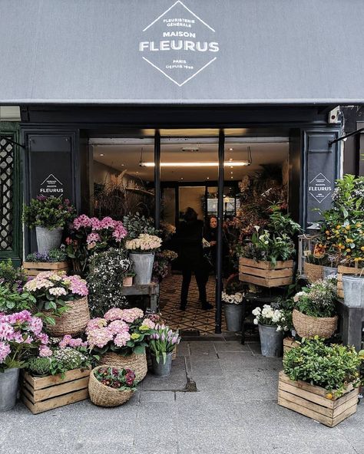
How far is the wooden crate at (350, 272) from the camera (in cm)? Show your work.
Edges: (343, 265), (343, 298)
Real span ≈ 36.3 cm
Span in the image = 298 - 265 = 33 px
Focal length ≈ 400 px
Depth = focal length · real span / span in the image = 400 · 36.3 / 33 = 440.0 cm
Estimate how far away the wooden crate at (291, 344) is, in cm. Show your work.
Edges: (283, 343), (299, 343)
Real span ≈ 20.6 cm
Span in the image = 299 - 283 = 16 px
Depth = focal length · real span / span in the image = 400 · 20.6 / 16 = 515.0 cm
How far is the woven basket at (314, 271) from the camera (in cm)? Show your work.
Edges: (311, 263), (311, 283)
Real span ≈ 25.1 cm
Span in the image = 283 - 263 = 20 px
Depth = focal length · real span / span in the image = 400 · 25.1 / 20 = 502.0 cm
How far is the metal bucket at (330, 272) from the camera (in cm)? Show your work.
Edges: (323, 272), (337, 272)
Real span ≈ 16.8 cm
Span in the image = 337 - 323 = 14 px
Depth = focal length · real span / span in the image = 400 · 16.8 / 14 = 480.0 cm
